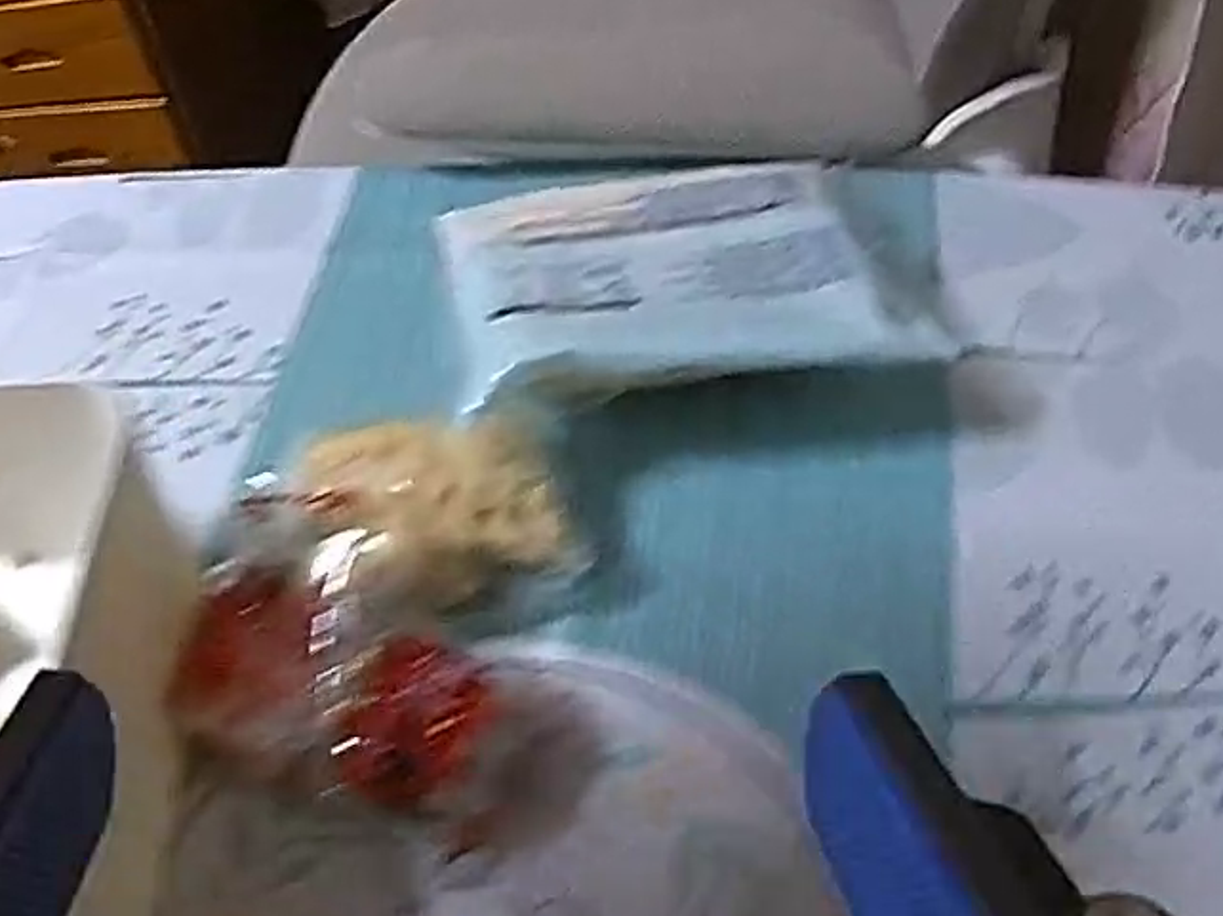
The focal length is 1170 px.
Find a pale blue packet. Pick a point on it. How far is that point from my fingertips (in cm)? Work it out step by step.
Where the fingertips would meet: pixel (468, 701), depth ≈ 12.9 cm
Pale blue packet: pixel (639, 282), depth ≈ 35.6 cm
Ahead = object depth - fingertip depth = 35.6 - 12.9 = 22.7 cm
Right of the fingertips ≈ 5.4 cm
Down from the fingertips ≈ -6.6 cm
Distance = √(ahead² + right² + down²) = √(22.7² + 5.4² + (-6.6)²) = 24.2 cm
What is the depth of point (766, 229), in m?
0.367
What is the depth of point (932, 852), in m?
0.085
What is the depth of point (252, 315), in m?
0.443
